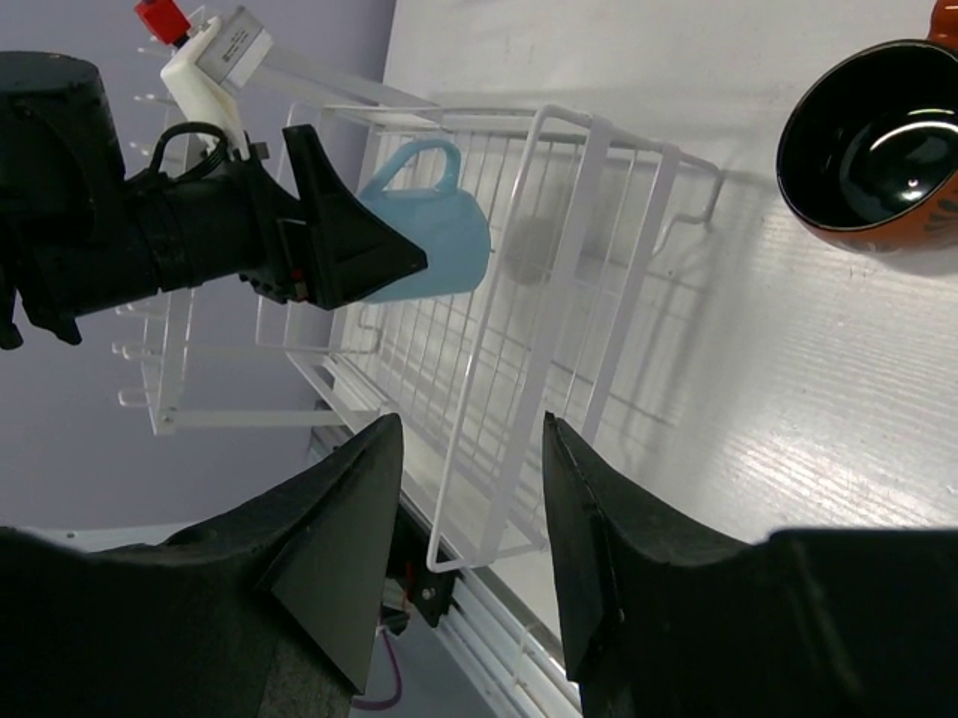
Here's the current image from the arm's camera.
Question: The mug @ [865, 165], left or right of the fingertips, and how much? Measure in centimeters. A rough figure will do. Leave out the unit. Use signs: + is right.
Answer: 17

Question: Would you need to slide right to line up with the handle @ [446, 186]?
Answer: no

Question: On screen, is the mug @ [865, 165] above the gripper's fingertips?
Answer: yes

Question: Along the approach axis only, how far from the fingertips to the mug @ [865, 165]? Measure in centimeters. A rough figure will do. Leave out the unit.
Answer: 16

